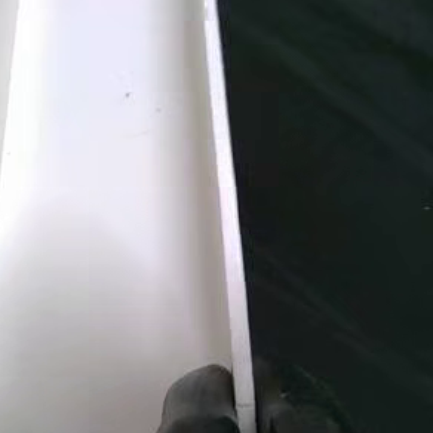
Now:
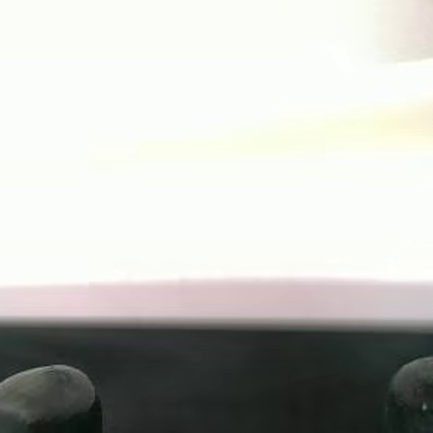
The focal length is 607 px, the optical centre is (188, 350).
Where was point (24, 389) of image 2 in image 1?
on the gripper
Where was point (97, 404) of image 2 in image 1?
on the gripper
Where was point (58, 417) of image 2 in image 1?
on the gripper
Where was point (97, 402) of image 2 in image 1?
on the gripper
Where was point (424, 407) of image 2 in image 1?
on the gripper
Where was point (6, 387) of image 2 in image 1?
on the gripper
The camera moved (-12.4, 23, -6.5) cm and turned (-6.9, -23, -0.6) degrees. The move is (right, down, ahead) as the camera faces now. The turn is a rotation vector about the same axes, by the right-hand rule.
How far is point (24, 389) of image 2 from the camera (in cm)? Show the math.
In image 1: it moves with the camera, so can't triangulate
Depth by eye ≈ 8.1 cm
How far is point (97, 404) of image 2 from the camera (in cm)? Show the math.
In image 1: it moves with the camera, so can't triangulate
Depth by eye ≈ 9.7 cm
